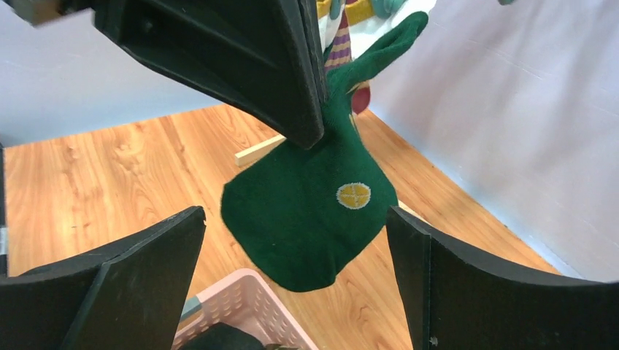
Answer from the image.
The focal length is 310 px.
Q1. How far is point column 63, row 207 from where the picture was taken in m? Tell me briefly.
A1. Point column 63, row 207 sits about 0.458 meters away.

Q2. How far back from the lens is point column 420, row 98 in m? Tell me briefly.
A2. Looks like 0.661 meters.

Q3. Could you work out the distance between point column 104, row 259 and point column 63, row 207 in m? Tell me briefly.
A3. About 0.484 meters.

Q4. what's the real distance point column 30, row 101 to point column 447, row 260
[m] Tell me briefly.
A4. Somewhere around 0.711 meters.

Q5. I want the depth gap: how far behind point column 447, row 260 is point column 25, row 36 in m? Tell me briefly.
A5. 0.399 meters.

Q6. Distance from point column 25, row 36 to point column 411, row 165 in m? Tell me briefly.
A6. Around 0.704 meters.

Q7. Estimate depth: point column 30, row 101. [m] Tell me briefly.
A7. 0.544 meters from the camera.

Q8. Estimate the camera's range to point column 411, row 165. [m] Tell me briefly.
A8. The camera is 0.649 meters from point column 411, row 165.

